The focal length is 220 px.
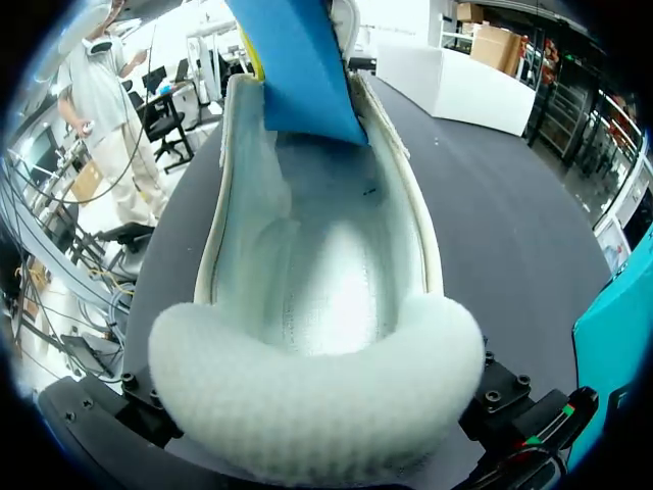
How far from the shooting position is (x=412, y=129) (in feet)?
0.924

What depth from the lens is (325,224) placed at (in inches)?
6.20

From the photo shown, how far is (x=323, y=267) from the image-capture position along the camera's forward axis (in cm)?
13.8

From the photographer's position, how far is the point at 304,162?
208 mm

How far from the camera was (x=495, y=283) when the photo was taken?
132 millimetres

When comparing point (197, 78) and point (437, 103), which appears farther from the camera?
point (197, 78)

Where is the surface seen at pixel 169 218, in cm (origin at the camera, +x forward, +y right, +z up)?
(18.2, -16.5, 2.2)

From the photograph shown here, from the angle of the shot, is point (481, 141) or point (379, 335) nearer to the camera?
point (379, 335)

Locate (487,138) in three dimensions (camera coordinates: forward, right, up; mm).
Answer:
(297, 309, 196)

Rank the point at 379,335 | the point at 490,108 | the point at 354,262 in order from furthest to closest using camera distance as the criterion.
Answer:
the point at 490,108
the point at 354,262
the point at 379,335

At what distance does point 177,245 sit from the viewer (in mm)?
161

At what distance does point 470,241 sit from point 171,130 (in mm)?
2217

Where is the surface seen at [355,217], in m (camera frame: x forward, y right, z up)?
(0.162, 0.022, 0.017)

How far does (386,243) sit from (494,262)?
10.4 cm

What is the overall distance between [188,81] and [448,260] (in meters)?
2.269

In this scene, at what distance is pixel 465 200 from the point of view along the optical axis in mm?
187

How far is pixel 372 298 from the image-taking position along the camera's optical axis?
0.414ft

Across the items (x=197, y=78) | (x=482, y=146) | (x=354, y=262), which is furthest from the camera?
(x=197, y=78)

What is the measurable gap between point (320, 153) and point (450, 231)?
15.0 cm

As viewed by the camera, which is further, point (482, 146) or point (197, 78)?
point (197, 78)

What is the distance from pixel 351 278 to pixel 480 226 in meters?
0.138

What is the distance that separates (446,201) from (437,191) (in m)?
0.015

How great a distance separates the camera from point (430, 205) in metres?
0.182
